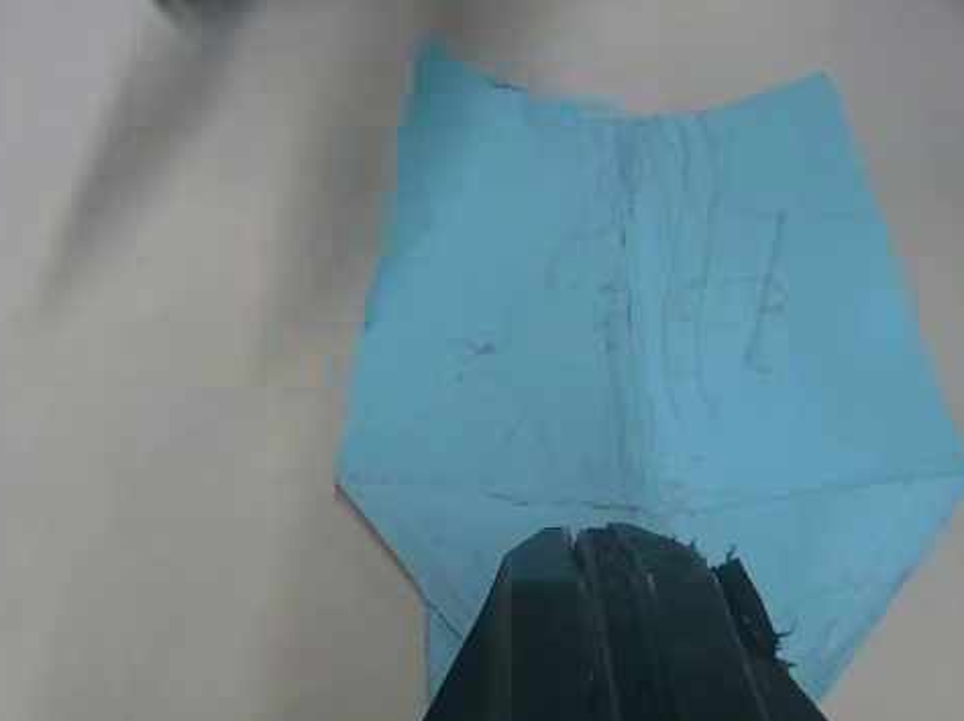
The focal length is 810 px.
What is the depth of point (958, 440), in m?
0.107
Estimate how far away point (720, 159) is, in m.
0.129
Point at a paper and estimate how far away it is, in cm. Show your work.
Pixel: (638, 320)
Endpoints: (354, 364), (946, 410)
Apparent span = √((946 − 354)² + (410 − 364)²) = 594 px
True span ≈ 8.4 cm
Distance from the camera = focal length × true span / apparent span = 810 × 8.4 / 594 = 11.5 cm
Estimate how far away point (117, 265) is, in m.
0.134
